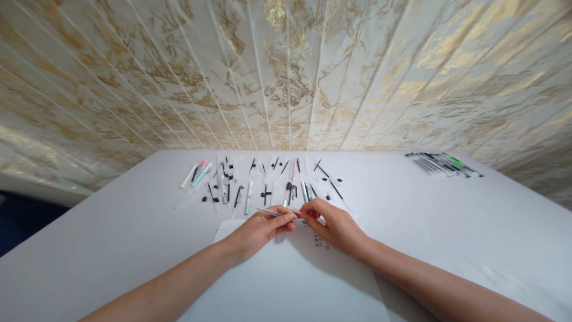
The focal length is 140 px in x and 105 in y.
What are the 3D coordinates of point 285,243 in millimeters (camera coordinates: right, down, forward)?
(1, 215, 282)

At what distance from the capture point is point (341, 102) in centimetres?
37.5

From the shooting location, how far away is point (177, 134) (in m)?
0.491

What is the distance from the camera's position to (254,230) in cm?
24.0

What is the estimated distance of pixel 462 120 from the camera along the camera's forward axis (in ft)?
1.474

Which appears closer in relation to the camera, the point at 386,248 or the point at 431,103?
the point at 386,248

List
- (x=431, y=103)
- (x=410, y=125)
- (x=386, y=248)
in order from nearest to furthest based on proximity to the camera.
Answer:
(x=386, y=248) < (x=431, y=103) < (x=410, y=125)

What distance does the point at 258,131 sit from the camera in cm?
47.2

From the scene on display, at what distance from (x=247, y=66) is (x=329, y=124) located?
11.10 inches

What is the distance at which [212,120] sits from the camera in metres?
0.434

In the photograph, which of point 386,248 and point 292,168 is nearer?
point 386,248

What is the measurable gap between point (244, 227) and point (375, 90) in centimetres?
49.9

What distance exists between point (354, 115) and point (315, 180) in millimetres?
274

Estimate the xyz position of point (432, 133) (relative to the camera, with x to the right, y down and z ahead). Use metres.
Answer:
(0.521, -0.139, 0.498)

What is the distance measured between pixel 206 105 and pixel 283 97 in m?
0.217

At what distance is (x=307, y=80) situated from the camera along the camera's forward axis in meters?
0.327

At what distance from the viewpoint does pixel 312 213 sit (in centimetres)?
28.0

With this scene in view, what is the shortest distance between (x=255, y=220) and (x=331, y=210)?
13.9 cm

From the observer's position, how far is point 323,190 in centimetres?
39.0

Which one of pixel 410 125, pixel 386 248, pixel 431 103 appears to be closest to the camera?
pixel 386 248

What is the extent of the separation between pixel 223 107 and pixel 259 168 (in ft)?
0.845

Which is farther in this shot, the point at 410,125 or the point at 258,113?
the point at 410,125

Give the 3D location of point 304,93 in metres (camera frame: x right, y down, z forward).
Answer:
(0.046, -0.234, 0.354)
